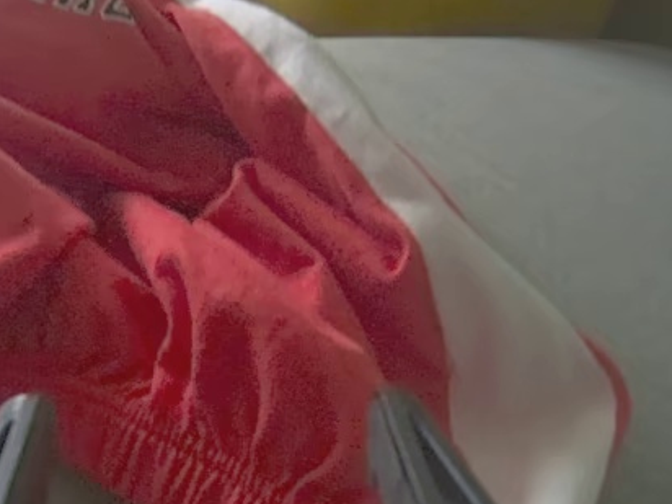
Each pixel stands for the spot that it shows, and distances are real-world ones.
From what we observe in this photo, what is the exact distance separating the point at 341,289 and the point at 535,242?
0.532 ft

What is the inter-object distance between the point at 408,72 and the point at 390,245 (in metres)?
0.291

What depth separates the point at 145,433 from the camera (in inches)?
5.91

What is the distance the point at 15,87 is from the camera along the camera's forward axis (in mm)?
213

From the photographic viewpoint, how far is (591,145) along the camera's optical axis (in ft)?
1.395

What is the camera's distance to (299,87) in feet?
0.669

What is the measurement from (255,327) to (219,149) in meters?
0.083

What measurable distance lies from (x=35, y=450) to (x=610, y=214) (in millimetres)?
311

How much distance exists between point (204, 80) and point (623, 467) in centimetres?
15.3

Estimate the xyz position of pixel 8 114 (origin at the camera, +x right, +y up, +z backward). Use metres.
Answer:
(-0.081, 0.035, -0.194)

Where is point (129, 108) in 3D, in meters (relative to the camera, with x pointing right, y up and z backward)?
(-0.056, 0.039, -0.217)

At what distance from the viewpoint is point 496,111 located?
433 mm

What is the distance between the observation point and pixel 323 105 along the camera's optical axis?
20.3 cm

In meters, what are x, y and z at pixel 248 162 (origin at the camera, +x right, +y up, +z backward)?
(-0.022, 0.022, -0.200)

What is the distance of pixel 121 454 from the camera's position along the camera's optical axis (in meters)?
0.152

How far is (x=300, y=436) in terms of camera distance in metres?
0.142

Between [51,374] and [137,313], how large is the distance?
23mm

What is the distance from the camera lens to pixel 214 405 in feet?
0.483
